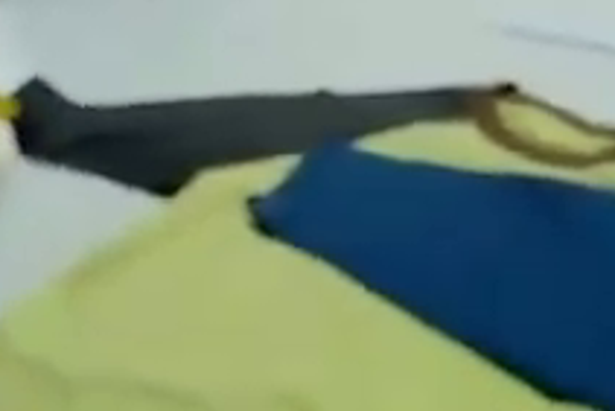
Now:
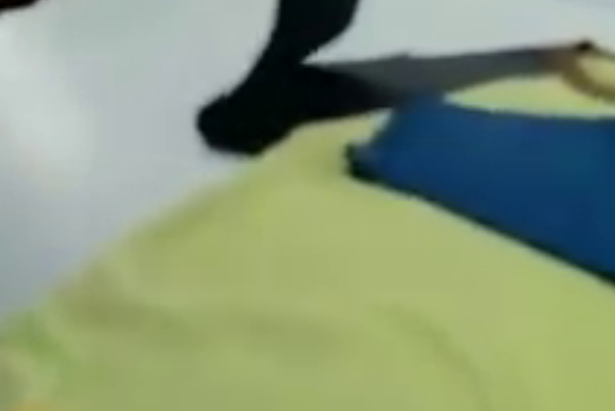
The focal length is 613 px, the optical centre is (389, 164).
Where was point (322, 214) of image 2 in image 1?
[221, 270]
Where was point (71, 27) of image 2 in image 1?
[20, 39]
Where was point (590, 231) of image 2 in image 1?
[479, 306]
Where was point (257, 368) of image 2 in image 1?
out of view
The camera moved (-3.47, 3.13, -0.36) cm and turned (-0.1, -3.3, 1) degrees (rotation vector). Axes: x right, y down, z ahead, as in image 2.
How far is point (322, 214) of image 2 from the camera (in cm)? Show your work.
Same point in image 1: (221, 270)
Lens distortion: too large to triangulate
Estimated depth ≈ 33.1 cm
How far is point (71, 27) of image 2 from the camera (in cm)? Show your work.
Same point in image 1: (20, 39)
Lens distortion: too large to triangulate
Estimated depth ≈ 95.8 cm
